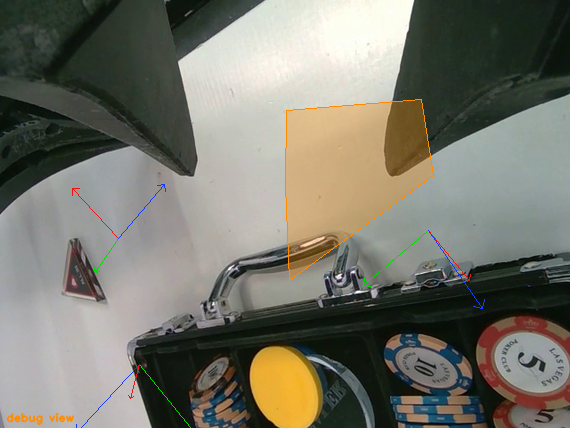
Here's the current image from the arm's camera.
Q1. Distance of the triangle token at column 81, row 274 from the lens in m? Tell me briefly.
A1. The camera is 0.381 metres from the triangle token at column 81, row 274.

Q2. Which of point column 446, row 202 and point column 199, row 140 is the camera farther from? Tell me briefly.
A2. Point column 199, row 140 is the farther one.

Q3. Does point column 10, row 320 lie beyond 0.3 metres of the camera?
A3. yes

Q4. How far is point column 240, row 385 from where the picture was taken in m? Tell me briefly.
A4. 0.247 metres from the camera.

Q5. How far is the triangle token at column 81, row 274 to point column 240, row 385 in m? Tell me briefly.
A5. 0.226 metres or so.

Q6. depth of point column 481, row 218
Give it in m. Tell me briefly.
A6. 0.178 metres from the camera.

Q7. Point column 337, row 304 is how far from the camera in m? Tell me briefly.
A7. Around 0.187 metres.

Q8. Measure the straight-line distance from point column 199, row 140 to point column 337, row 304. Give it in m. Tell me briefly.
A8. They're about 0.156 metres apart.

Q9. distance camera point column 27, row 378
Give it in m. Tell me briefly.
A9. Somewhere near 0.517 metres.

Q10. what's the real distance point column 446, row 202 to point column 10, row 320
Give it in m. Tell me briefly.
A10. Around 0.584 metres.

